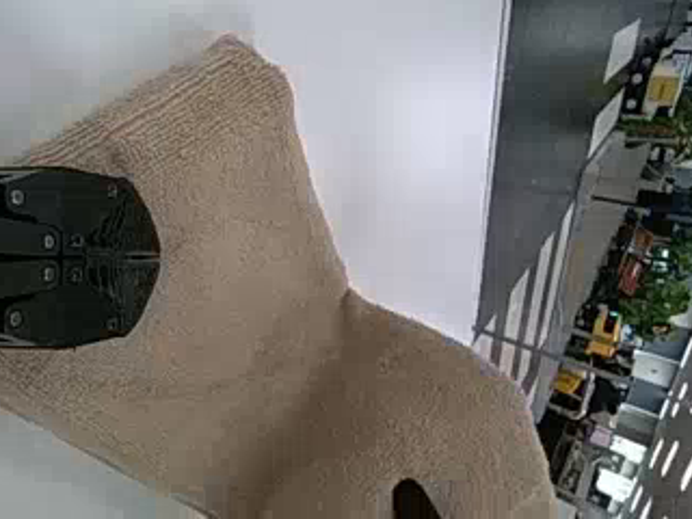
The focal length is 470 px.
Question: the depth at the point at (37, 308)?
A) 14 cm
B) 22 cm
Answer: A) 14 cm

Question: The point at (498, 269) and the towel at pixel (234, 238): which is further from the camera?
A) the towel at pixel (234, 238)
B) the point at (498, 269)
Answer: B) the point at (498, 269)

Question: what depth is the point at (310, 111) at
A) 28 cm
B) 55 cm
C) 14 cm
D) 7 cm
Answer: A) 28 cm

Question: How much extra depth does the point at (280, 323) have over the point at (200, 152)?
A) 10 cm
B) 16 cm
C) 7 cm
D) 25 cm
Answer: C) 7 cm

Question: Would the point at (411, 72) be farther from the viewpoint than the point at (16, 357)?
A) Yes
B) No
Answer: A) Yes

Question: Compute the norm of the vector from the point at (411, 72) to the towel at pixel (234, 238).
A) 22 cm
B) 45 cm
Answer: A) 22 cm

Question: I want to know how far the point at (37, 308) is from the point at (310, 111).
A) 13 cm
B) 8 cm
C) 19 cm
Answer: C) 19 cm

